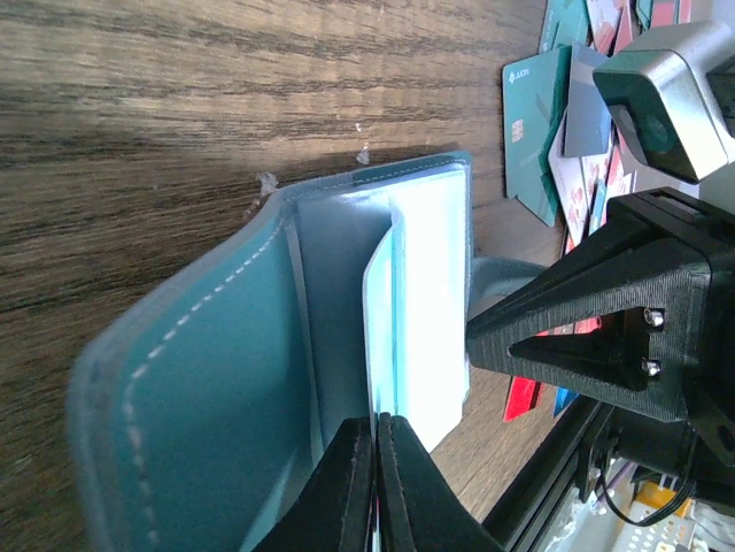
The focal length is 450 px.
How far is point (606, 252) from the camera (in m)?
0.167
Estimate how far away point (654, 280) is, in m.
0.139
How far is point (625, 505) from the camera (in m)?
0.668
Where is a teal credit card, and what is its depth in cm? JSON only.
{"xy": [534, 81], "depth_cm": 19.4}
